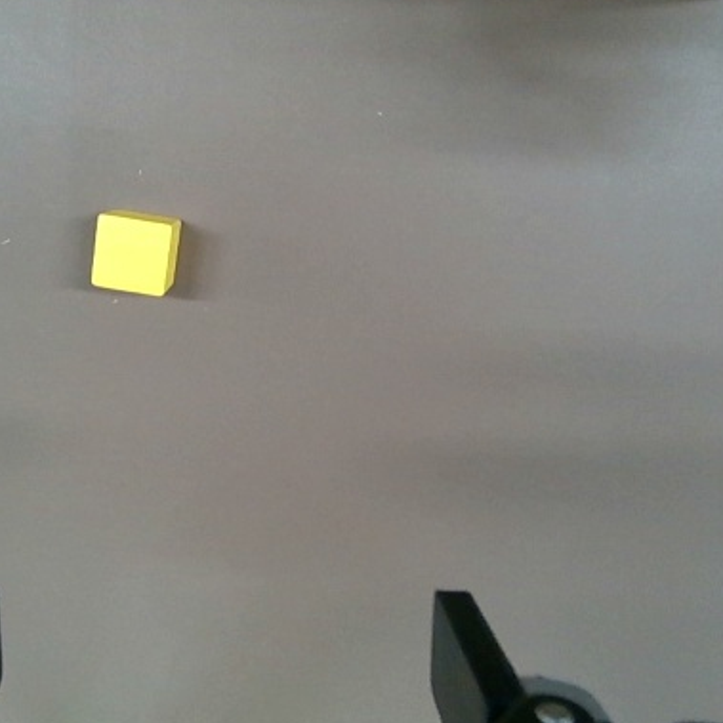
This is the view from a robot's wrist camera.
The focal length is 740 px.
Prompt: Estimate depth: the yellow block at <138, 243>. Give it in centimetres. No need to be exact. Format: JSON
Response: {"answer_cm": 49}

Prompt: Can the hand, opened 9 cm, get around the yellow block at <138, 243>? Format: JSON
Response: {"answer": true}

